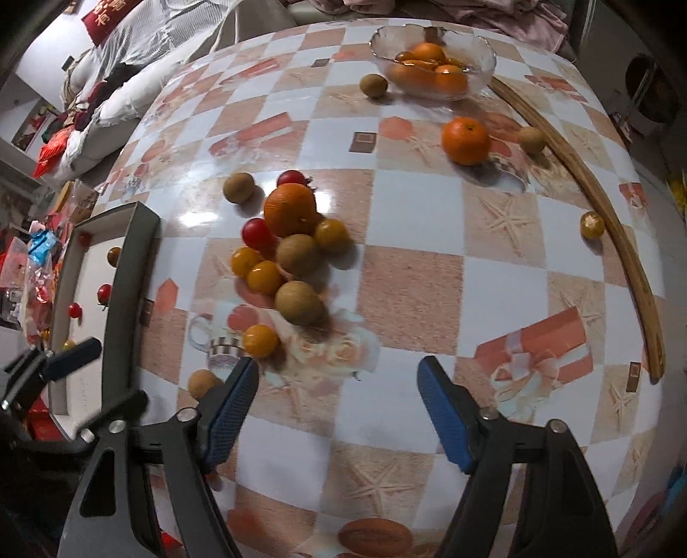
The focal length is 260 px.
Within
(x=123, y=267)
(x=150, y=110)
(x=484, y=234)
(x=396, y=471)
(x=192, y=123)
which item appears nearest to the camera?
(x=396, y=471)

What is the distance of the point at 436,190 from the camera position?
0.171 metres

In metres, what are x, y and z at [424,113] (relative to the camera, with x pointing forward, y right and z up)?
(0.188, 0.079, 0.163)

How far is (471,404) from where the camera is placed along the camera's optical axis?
7.7cm

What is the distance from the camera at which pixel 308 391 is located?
0.520 feet

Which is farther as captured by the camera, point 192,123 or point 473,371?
point 192,123

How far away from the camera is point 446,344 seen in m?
0.148

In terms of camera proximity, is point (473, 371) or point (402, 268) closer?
point (473, 371)

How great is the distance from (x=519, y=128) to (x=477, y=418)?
0.252m

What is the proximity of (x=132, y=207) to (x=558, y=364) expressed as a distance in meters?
0.394

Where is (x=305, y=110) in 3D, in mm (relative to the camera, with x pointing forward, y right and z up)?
(216, -31, 182)

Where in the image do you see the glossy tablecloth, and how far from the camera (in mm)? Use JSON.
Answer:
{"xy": [430, 266], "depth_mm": 160}

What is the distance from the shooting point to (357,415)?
149 mm

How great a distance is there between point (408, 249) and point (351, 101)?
16.6 cm

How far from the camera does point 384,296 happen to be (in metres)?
0.162

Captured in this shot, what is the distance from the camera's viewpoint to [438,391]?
3.52 inches

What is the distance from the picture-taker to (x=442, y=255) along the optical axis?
0.160 meters

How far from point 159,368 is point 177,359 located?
0.087 feet
